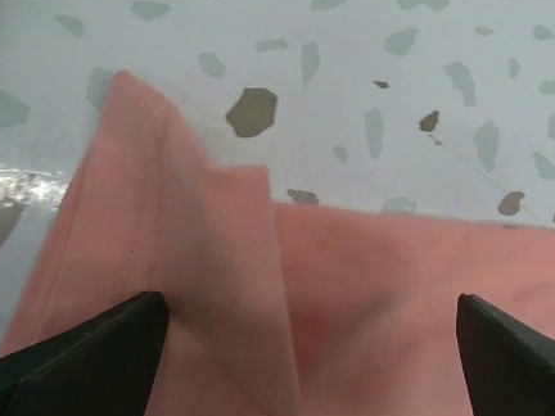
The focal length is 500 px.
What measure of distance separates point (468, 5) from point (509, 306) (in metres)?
0.120

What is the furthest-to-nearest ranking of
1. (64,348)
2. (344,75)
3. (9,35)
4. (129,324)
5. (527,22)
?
(527,22), (344,75), (9,35), (129,324), (64,348)

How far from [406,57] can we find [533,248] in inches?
3.62

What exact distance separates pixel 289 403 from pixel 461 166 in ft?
0.352

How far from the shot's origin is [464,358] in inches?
5.28

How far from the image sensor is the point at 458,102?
18.8 centimetres

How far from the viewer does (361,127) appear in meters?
0.177

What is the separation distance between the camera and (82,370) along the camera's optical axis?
0.104m

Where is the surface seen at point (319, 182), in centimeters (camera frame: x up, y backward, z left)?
(0.9, -17.2, -1.5)

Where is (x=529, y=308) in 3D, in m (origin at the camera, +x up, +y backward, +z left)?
(-0.040, -0.189, -0.101)

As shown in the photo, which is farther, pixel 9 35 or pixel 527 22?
pixel 527 22

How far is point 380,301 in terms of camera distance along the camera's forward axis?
17.1 cm

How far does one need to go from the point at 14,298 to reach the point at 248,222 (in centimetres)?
6.8

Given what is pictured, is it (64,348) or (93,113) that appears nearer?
(64,348)

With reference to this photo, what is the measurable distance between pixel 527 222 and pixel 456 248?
3.7 cm

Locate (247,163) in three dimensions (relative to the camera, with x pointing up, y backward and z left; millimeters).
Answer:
(14, -166, 9)

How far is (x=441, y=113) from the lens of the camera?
0.185 metres

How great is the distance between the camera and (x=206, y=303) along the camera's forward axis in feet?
0.509

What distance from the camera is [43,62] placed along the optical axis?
0.153m

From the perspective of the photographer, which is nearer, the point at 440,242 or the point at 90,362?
the point at 90,362

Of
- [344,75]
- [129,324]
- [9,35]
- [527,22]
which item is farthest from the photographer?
[527,22]

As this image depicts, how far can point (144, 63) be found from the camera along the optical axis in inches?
6.31

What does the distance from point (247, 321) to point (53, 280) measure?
0.056m
